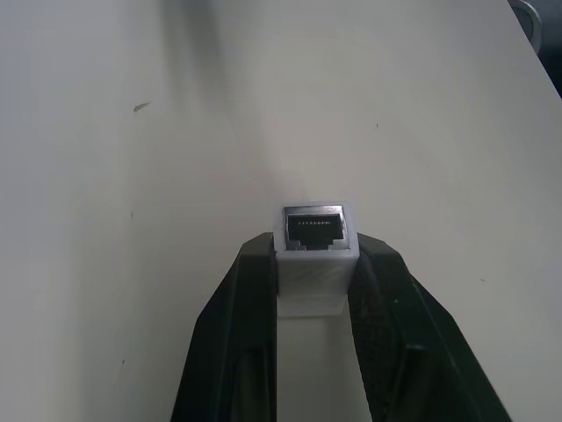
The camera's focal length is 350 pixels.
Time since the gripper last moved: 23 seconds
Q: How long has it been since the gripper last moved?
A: 23 seconds
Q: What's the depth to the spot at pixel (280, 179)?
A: 13.5 cm
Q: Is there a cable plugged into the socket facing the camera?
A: No, nothing is plugged into that socket.
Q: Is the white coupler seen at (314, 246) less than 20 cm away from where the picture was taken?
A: yep
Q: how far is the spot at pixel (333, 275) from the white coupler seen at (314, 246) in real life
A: 1.0 cm
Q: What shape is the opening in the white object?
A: Roughly rectangular, with a notch
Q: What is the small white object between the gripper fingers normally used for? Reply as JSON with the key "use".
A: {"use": "connecting network cables"}
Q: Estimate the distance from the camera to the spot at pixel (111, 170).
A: 14.0 cm
